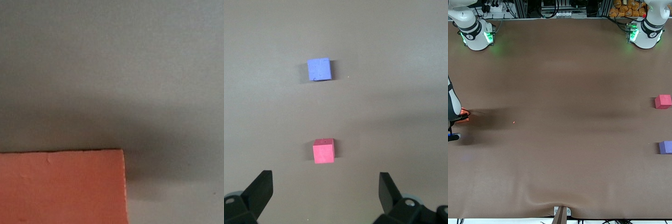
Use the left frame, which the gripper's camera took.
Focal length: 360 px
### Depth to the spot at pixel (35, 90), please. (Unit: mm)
145 mm.

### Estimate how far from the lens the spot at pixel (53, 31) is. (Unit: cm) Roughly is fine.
13 cm.

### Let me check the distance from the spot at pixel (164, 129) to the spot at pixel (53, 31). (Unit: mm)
65 mm.

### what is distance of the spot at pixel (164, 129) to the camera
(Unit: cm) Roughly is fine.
16 cm.

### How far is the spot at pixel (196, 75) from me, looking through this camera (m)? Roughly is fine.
0.14 m.

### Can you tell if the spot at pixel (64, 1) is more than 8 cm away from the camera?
Yes.

